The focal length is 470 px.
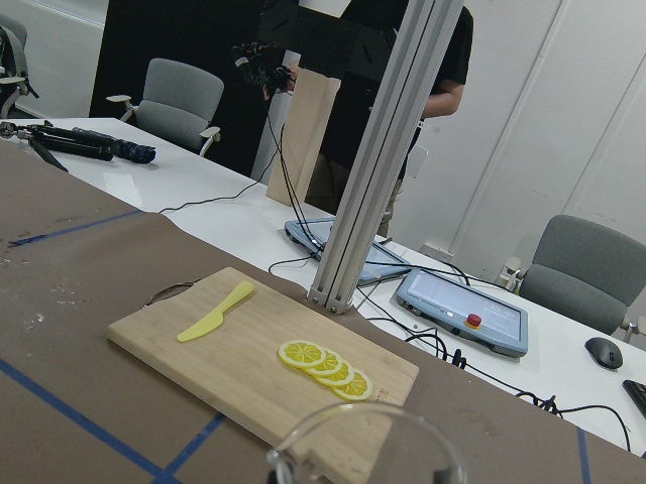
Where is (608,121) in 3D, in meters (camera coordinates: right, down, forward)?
(1.318, -0.553, 2.160)

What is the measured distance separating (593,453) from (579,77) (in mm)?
2031

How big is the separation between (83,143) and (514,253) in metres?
2.099

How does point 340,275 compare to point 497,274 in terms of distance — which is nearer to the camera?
point 340,275

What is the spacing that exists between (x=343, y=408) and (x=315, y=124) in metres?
0.984

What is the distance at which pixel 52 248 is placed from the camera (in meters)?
0.671

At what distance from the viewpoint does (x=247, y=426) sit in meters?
0.477

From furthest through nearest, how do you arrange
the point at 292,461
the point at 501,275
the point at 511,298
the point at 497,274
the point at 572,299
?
1. the point at 497,274
2. the point at 501,275
3. the point at 572,299
4. the point at 511,298
5. the point at 292,461

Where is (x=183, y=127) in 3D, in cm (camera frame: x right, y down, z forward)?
(-79.5, -63.8, 263.3)

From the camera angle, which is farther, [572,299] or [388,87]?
[572,299]

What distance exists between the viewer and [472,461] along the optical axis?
21.15 inches

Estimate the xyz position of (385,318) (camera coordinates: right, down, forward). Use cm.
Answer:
(12.8, 16.3, 97.8)

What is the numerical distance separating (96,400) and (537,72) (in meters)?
2.341

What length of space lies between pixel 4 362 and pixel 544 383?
90.9cm

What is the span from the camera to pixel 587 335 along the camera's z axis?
121.9 centimetres

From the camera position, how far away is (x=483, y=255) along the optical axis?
8.384ft

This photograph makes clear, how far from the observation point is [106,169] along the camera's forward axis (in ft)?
4.100

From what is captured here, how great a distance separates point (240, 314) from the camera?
0.630 metres

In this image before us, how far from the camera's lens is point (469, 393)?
0.650 m

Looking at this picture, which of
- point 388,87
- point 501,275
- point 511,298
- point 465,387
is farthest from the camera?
point 501,275

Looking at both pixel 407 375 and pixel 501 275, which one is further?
pixel 501 275

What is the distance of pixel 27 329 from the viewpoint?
516 millimetres

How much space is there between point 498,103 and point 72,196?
2.065 m
